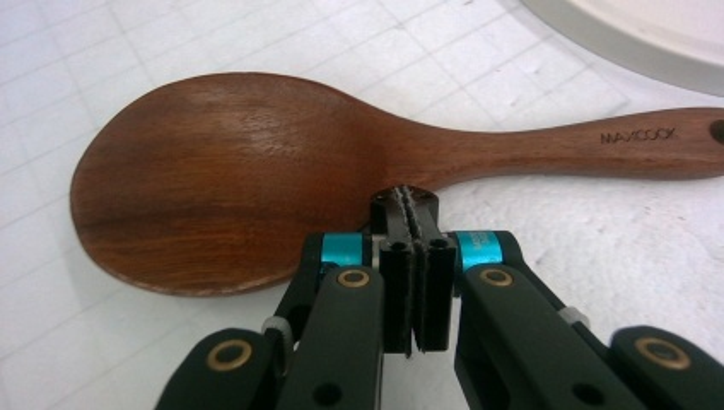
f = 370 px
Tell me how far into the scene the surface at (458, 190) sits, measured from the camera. The surface at (458, 190) has a depth from the camera of 121 millimetres.
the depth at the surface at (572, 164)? The range from the camera to the surface at (572, 164) is 117 millimetres.
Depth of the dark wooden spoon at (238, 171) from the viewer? From the look of it, the dark wooden spoon at (238, 171) is 94 millimetres from the camera.
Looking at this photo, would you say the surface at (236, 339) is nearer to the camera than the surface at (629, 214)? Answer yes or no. Yes.
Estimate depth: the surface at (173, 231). The surface at (173, 231) sits 101 millimetres from the camera.
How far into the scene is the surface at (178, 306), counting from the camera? The photo places the surface at (178, 306) at a depth of 106 millimetres.
